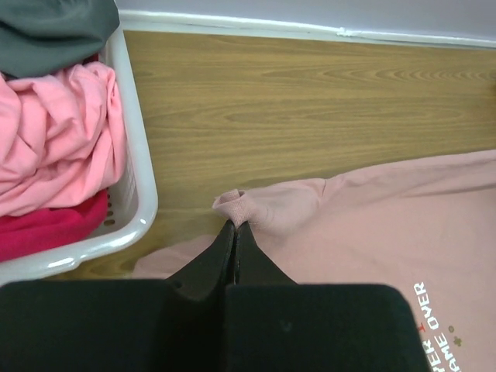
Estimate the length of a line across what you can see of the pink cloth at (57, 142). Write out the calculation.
Actual size ~ 10.0 cm
Edges: (48, 75), (67, 206)
Size in pixels = sqrt((67 - 48)**2 + (206 - 75)**2) = 132 px
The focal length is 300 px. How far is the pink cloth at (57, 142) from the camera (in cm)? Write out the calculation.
Distance from the camera = focal length * actual size / size in pixels = 300 * 10.0 / 132 = 22.7 cm
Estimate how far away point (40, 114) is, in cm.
22.1
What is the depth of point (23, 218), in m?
0.209
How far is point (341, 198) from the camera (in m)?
0.379
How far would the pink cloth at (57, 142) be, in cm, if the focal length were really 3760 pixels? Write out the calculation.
Distance from the camera = focal length * actual size / size in pixels = 3760 * 10.0 / 132 = 284.8 cm
